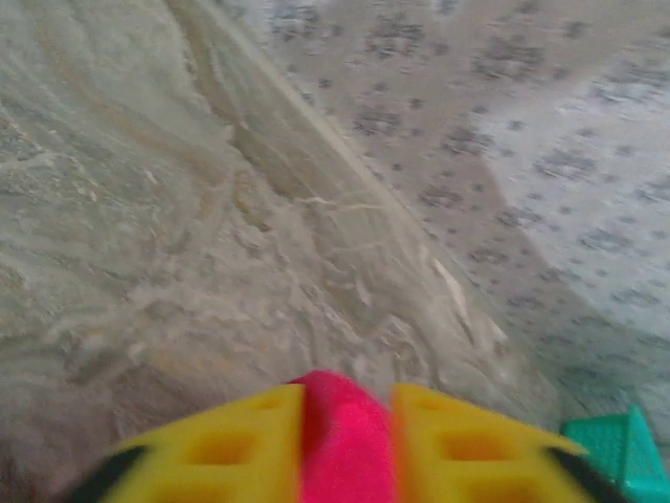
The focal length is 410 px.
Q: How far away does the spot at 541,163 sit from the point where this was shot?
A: About 369 mm from the camera.
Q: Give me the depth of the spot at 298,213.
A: 359 mm.
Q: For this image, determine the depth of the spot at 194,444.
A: The camera is 70 mm from the spot at 194,444.
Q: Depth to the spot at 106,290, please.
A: That's 249 mm.
